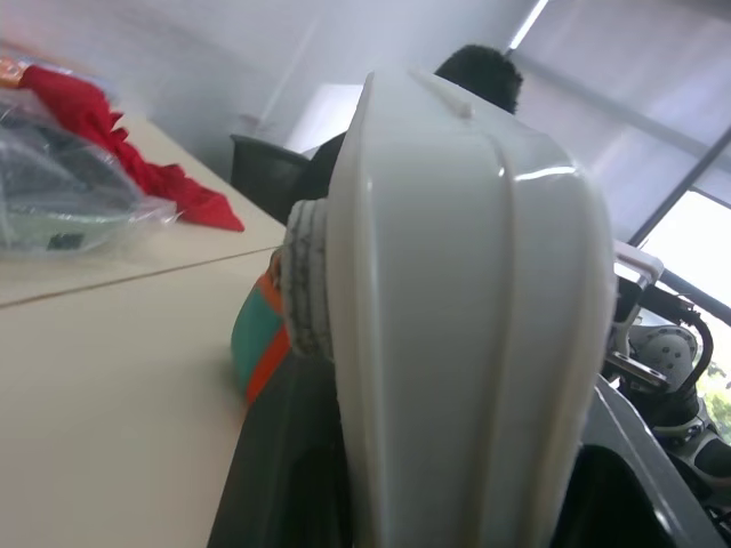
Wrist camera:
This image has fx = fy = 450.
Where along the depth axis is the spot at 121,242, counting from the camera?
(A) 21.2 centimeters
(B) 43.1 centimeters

B

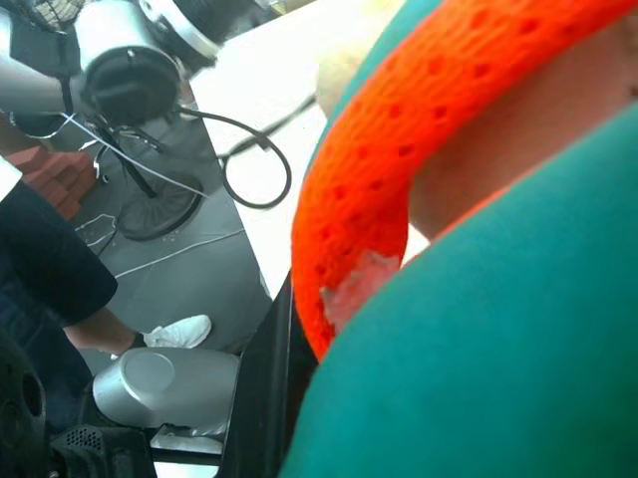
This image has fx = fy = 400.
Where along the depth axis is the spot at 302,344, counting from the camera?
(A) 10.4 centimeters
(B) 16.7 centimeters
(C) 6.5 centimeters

C

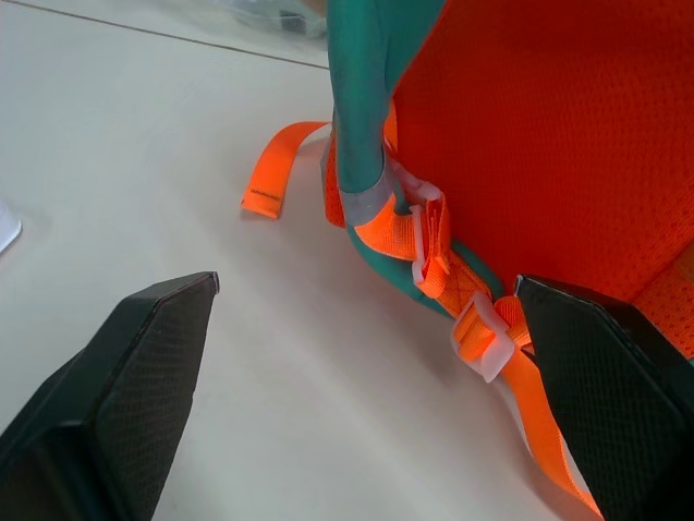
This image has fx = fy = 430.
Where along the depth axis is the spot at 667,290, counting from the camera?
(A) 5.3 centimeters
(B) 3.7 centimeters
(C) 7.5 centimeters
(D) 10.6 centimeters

D

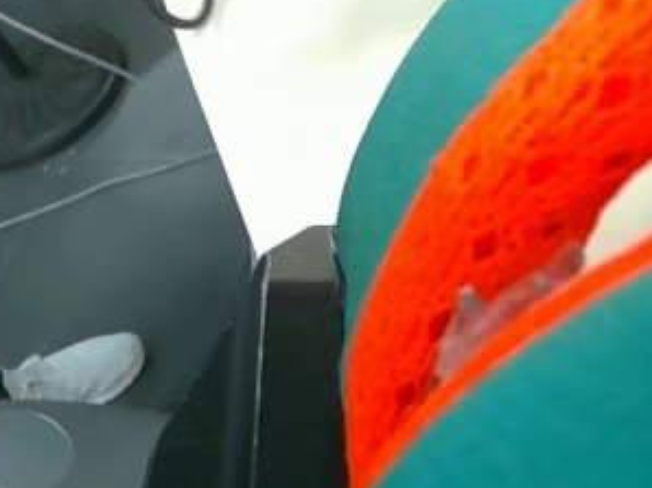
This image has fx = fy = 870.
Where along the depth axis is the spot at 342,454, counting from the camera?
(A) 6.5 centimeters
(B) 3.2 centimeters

A

